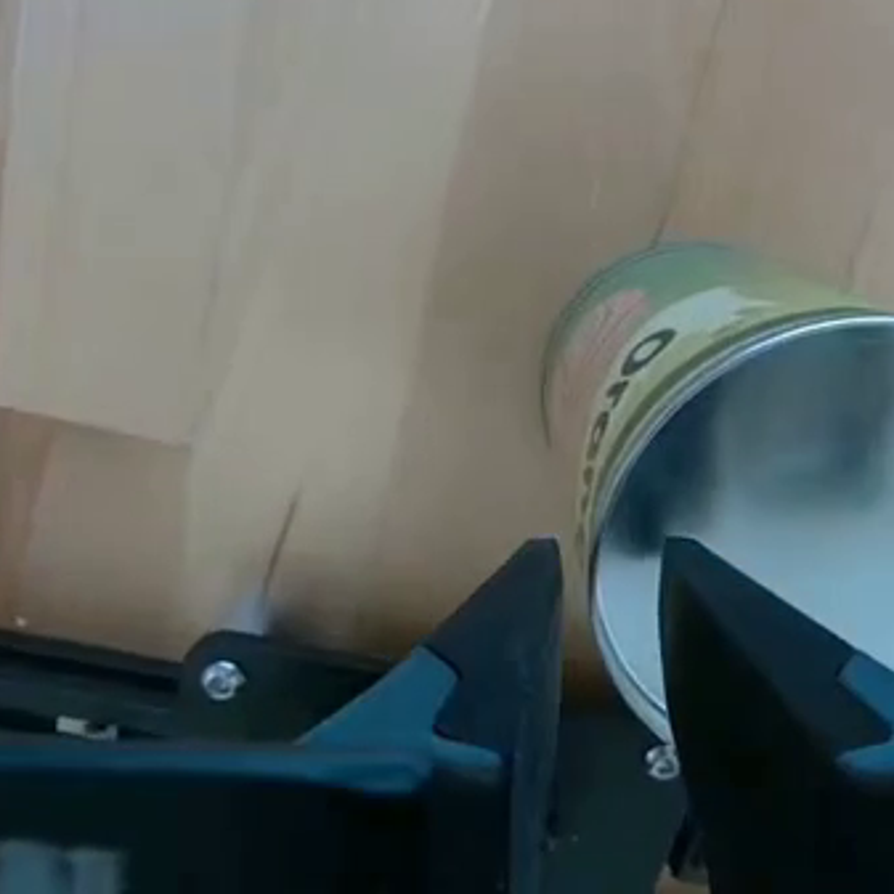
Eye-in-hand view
- Sideways and up-down adjustment to point the claw at the can located at (791, 425)? (in centimetres) Return JSON. Use signs: + is right and up.
- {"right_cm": 2.7, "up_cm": 1.5}
